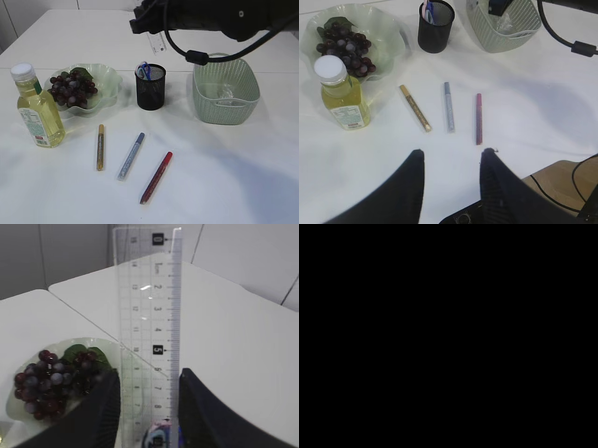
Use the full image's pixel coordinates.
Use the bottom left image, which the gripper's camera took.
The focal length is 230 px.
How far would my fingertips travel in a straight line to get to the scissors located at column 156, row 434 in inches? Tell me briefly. 1.2 inches in a straight line.
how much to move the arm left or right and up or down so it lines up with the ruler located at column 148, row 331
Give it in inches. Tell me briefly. Just 0.0 inches to the right and 1.0 inches up.
